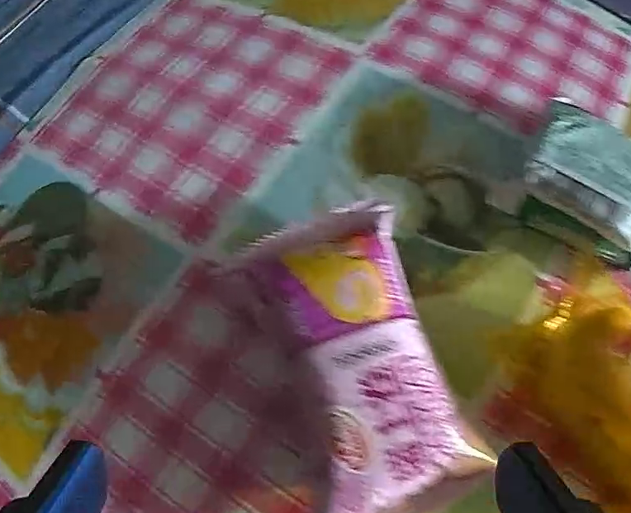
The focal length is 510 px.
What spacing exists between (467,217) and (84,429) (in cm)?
17.1

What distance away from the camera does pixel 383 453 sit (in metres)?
0.13

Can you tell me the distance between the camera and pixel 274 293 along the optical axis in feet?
0.50

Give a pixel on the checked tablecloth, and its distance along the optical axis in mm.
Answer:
(209,87), 233 mm

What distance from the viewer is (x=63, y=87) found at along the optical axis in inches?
9.54

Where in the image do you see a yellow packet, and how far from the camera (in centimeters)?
[621, 392], 12.5 centimeters

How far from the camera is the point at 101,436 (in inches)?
6.59

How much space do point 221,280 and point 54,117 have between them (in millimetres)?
137

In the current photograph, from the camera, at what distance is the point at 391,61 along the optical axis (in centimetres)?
23.4

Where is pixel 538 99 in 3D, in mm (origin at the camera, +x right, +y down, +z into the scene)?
(108, -78, 223)

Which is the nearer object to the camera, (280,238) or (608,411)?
(608,411)

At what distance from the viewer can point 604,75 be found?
0.23 meters

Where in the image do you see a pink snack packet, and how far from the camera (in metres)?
[373, 368], 0.138 metres

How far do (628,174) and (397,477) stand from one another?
0.478 ft

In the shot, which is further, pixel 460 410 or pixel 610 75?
pixel 610 75

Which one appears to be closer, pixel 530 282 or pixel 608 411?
pixel 608 411

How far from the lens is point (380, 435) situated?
0.429 ft

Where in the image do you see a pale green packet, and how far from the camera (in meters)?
(596, 169), 0.175 meters

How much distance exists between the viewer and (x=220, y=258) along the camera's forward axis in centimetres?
19.5

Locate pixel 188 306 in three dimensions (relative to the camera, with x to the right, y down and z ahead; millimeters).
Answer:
(-48, 19, 187)

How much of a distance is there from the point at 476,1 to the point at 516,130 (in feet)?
0.32
